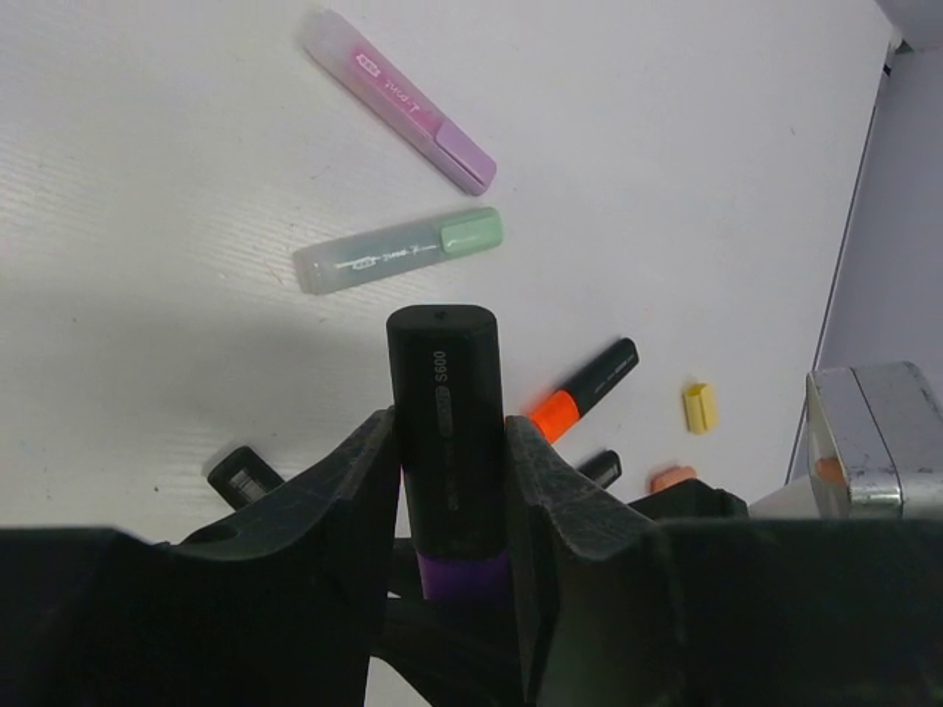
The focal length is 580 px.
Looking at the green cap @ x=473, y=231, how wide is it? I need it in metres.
0.021 m.
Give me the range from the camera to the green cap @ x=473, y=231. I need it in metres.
0.320 m.
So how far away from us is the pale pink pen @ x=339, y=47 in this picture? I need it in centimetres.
26.7 cm.
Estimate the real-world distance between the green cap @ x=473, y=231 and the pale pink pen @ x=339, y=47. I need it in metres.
0.111 m.
